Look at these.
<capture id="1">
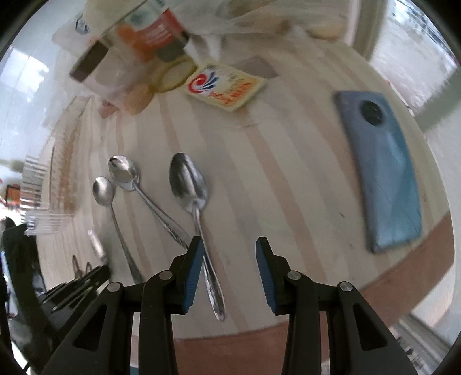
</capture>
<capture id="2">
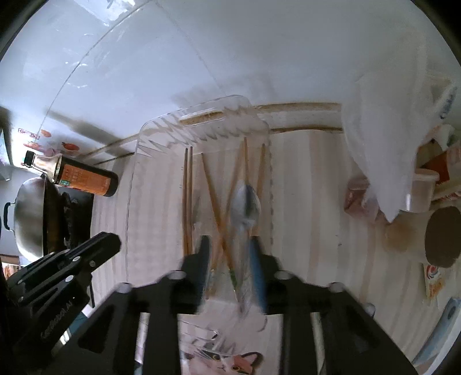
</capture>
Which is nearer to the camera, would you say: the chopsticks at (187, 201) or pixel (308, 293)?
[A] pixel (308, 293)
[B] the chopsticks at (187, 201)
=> [A] pixel (308, 293)
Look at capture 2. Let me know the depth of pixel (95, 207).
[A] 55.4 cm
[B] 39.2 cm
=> [B] 39.2 cm
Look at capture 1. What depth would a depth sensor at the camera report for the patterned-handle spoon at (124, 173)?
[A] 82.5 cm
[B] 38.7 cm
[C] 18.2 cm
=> [C] 18.2 cm
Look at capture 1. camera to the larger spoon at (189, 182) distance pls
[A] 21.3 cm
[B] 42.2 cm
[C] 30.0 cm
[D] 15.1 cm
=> [D] 15.1 cm
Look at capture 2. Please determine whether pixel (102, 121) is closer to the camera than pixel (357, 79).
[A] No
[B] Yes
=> [A] No
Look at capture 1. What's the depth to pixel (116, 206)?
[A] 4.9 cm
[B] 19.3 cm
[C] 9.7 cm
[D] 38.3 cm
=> [B] 19.3 cm
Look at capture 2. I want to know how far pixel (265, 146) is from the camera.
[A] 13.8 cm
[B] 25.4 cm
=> [B] 25.4 cm
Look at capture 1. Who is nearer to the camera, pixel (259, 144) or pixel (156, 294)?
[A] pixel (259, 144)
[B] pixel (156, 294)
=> [B] pixel (156, 294)
